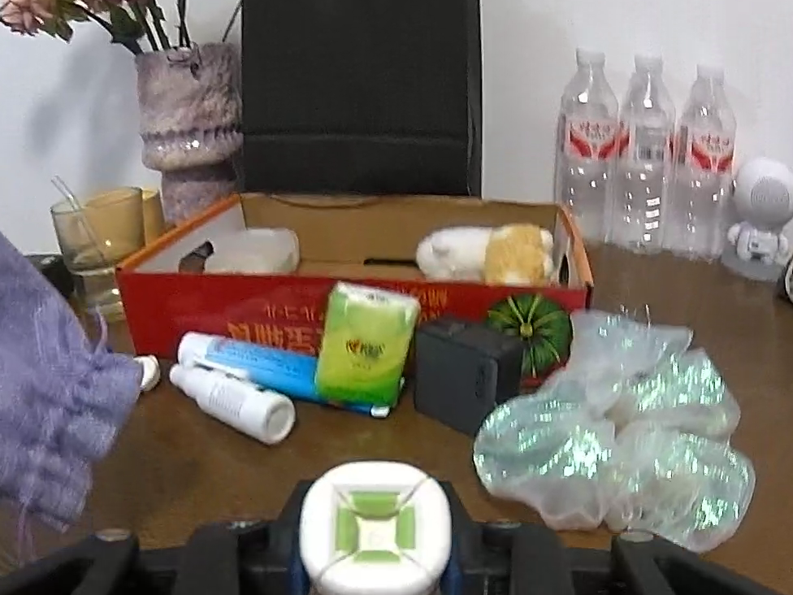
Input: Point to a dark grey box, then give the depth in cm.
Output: (x=463, y=373), 33.4 centimetres
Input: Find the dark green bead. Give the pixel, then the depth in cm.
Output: Not in this picture.
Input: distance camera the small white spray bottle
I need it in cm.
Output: 34.0
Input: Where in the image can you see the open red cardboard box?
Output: (x=211, y=303)
